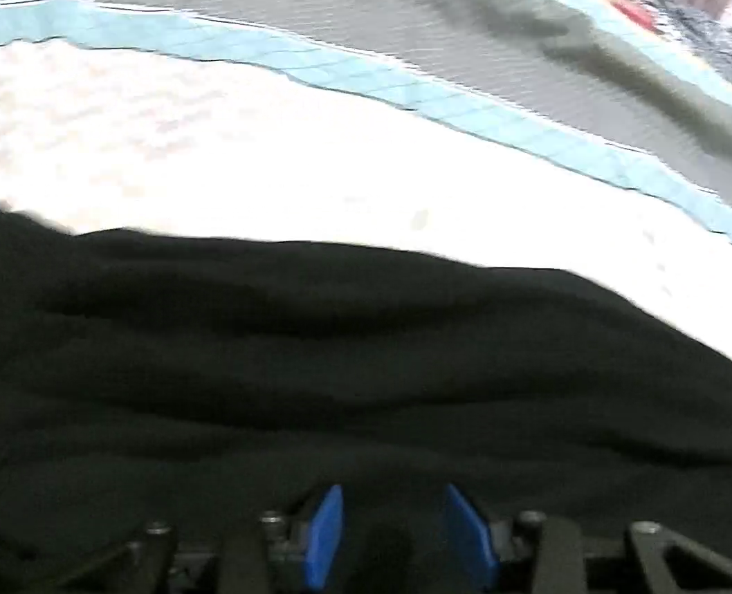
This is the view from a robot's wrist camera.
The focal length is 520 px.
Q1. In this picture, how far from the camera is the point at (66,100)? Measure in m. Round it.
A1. 0.31 meters.

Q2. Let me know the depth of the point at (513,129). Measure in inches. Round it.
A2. 18 inches.

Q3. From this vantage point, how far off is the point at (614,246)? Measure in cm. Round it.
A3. 39 centimeters.

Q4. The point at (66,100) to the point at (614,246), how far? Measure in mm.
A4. 441 millimeters.

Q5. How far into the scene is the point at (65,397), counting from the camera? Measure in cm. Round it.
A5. 15 centimeters.

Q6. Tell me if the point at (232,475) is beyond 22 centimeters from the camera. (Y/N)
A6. N.

